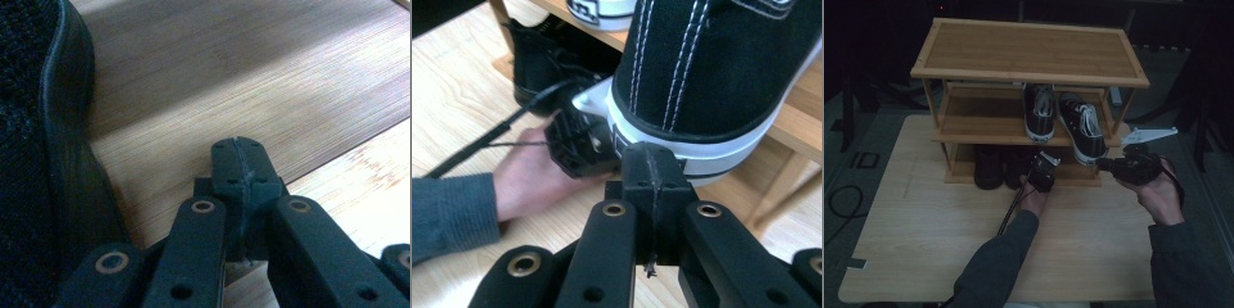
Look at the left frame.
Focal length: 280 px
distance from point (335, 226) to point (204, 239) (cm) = 3.0
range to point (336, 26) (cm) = 15.3
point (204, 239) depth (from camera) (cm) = 6.1
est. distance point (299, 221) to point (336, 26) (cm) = 13.3
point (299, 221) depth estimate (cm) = 6.6
